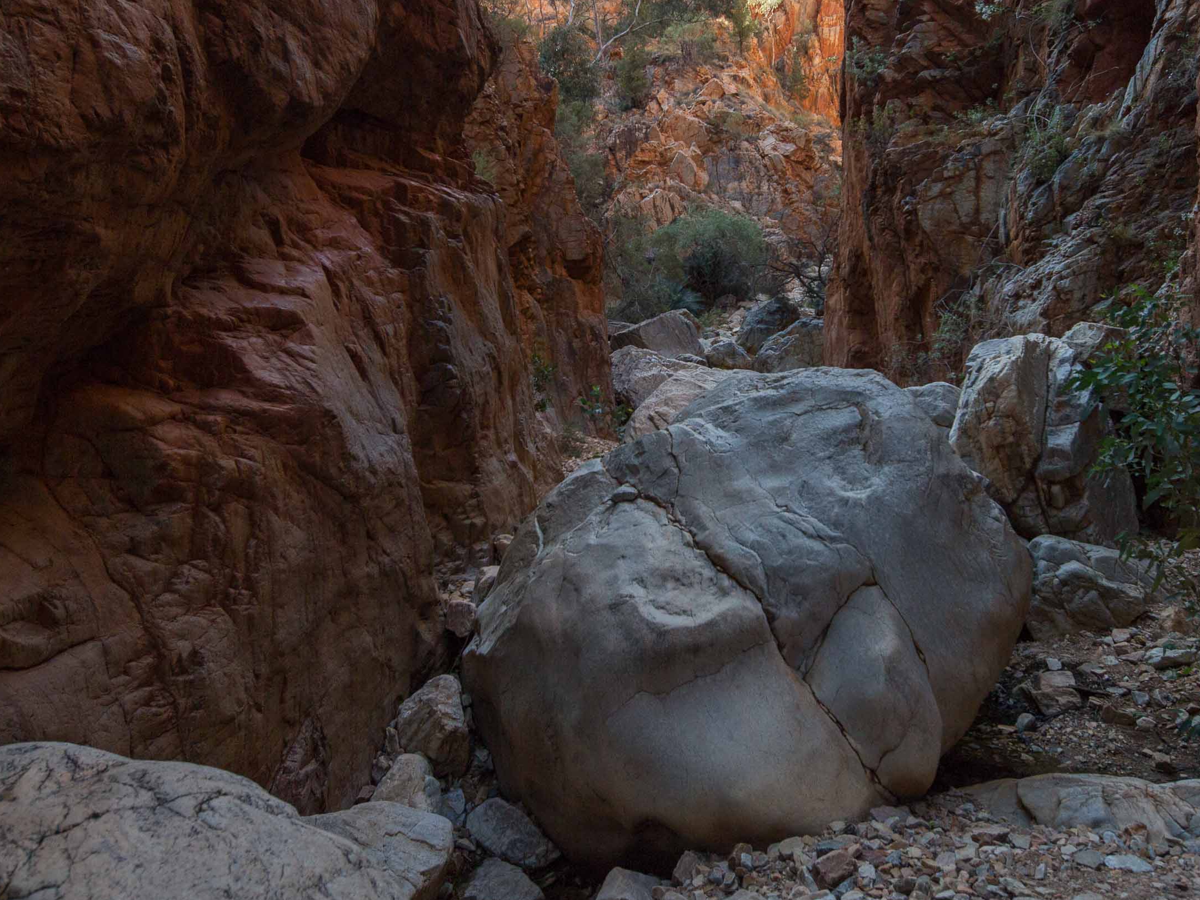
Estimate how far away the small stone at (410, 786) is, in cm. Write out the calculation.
Edges: (370, 798), (441, 798)
Physical size ≈ 31.8 cm
Apparent size = 441 − 370 = 71 px
Focal length ≈ 860 px
Depth = focal length × physical size / apparent size = 860 × 31.8 / 71 = 385.2 cm
